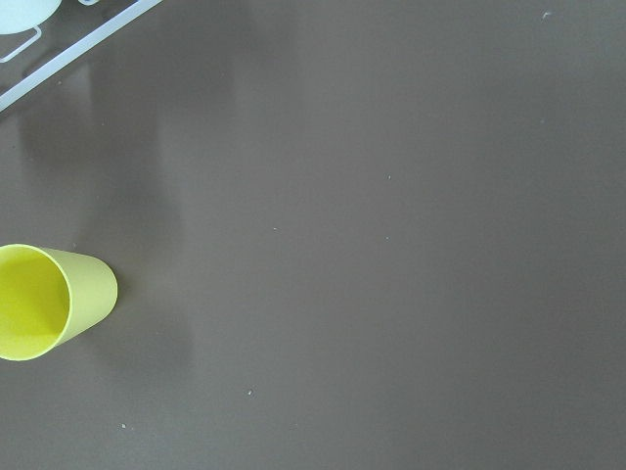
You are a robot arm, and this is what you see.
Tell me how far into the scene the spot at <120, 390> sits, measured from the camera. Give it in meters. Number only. 0.374
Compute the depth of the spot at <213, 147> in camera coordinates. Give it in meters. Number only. 0.372
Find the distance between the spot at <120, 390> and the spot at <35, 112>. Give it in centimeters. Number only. 24.4
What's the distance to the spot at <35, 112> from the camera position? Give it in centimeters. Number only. 38.3
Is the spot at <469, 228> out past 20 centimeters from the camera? yep
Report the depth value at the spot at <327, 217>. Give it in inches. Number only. 14.4
